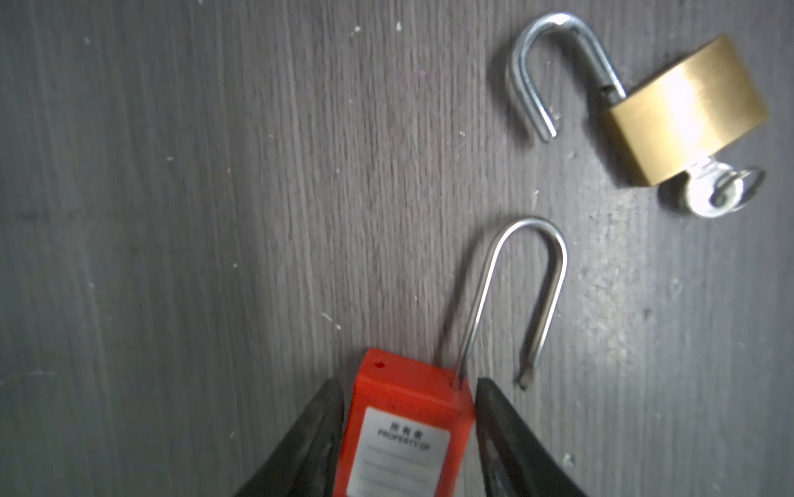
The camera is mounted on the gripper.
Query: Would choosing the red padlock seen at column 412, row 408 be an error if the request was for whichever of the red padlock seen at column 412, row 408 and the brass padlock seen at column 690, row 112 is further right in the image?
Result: yes
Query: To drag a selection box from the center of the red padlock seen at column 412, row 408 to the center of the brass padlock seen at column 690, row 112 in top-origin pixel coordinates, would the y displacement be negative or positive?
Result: negative
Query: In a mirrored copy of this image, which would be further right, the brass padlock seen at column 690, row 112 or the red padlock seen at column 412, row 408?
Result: the red padlock
